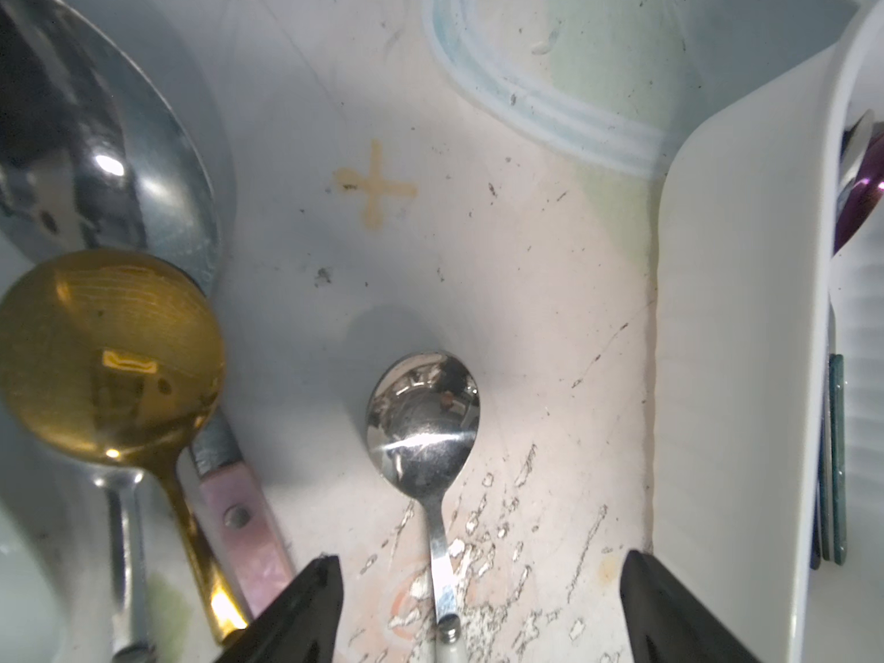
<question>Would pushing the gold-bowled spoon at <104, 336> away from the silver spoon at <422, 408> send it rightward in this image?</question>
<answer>no</answer>
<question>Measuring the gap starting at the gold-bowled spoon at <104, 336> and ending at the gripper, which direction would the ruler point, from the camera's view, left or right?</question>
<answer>right</answer>
